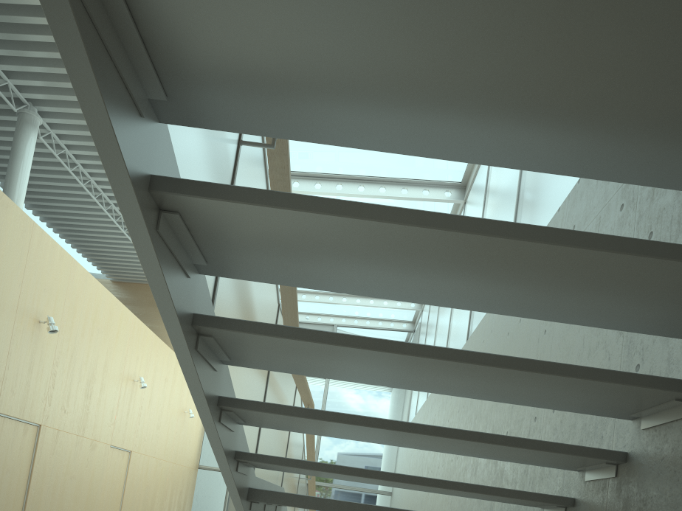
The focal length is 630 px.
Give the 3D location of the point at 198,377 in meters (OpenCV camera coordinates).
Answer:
(-0.46, 0.38, 1.99)

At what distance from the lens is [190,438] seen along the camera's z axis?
13.5 metres

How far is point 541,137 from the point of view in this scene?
138cm

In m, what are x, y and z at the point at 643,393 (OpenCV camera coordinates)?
(0.91, 0.40, 1.85)

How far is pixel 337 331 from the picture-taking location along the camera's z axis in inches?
616

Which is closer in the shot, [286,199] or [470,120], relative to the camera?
[470,120]

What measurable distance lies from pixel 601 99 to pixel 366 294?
2.72ft

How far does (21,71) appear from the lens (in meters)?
6.88

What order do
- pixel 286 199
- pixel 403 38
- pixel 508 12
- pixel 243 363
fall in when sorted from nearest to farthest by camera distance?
pixel 508 12 → pixel 403 38 → pixel 286 199 → pixel 243 363

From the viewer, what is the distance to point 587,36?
1.14 meters

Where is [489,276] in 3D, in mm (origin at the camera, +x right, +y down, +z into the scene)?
(374, 54, 1637)

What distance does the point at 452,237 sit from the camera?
1470 millimetres

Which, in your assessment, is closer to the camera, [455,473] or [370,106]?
[370,106]

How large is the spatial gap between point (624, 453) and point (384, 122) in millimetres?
1537

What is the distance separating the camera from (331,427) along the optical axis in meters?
2.37

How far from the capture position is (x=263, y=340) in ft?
6.26

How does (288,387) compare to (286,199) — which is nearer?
(286,199)

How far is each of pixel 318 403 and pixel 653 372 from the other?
13.3m

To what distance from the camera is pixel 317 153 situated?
8.85 metres

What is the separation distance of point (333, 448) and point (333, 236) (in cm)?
1372

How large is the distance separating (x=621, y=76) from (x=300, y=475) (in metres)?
5.66

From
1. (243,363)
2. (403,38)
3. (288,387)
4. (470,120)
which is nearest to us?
(403,38)

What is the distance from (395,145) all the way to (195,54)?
435 mm
